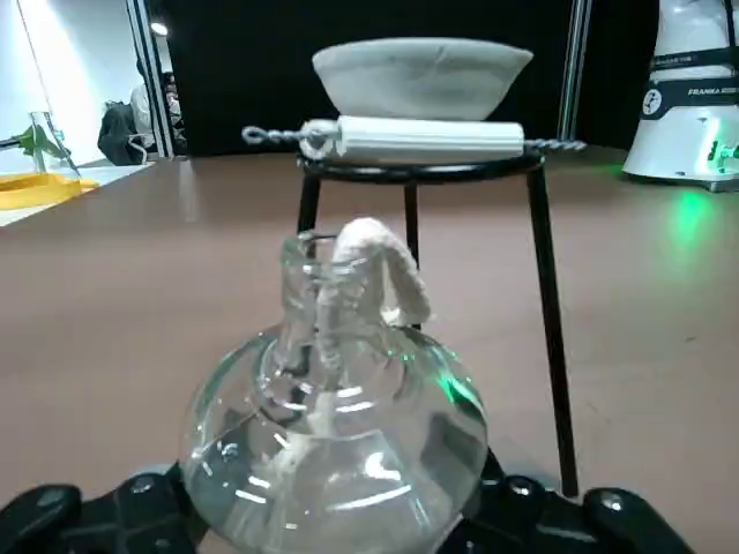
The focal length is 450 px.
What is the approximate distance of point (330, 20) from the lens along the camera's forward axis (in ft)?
3.740

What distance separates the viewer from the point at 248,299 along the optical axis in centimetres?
35.0

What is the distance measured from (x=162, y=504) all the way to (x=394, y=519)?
51mm

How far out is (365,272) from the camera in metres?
0.110

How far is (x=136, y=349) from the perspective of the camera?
28.5 centimetres

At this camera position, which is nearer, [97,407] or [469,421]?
[469,421]

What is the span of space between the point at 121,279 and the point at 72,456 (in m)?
0.234

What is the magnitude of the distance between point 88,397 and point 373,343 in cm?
20.1

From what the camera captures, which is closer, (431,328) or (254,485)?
(254,485)

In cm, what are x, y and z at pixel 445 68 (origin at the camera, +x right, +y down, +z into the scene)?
(1.9, -5.6, 11.5)

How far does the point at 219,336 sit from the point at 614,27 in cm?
123.2

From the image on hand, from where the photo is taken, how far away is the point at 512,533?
0.263ft

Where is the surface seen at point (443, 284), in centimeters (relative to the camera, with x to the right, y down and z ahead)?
(5.9, 0.1, 36.7)

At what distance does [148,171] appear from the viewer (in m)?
1.048

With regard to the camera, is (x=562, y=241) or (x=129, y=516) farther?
(x=562, y=241)

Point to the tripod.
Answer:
[411,216]

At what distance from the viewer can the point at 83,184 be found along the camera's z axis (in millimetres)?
840

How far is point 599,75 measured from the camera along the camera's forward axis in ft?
3.793
